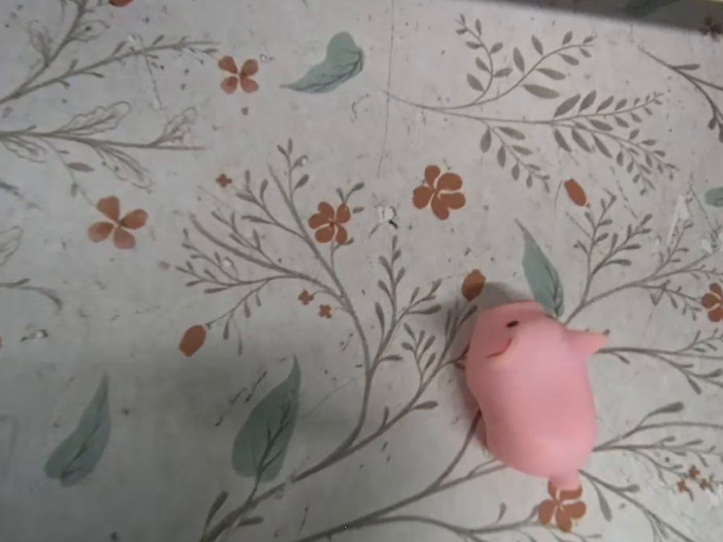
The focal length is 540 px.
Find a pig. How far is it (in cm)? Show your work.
Location: (528, 387)
Edges: (465, 386), (593, 399)
Size in the image = √((593 - 465)² + (399 - 386)²) = 129 px
Real size ≈ 3.3 cm
Distance = focal length · real size / size in the image = 540 · 3.3 / 129 = 13.8 cm
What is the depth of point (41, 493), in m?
0.130
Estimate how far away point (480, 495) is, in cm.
15.5
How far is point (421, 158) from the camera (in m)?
0.168
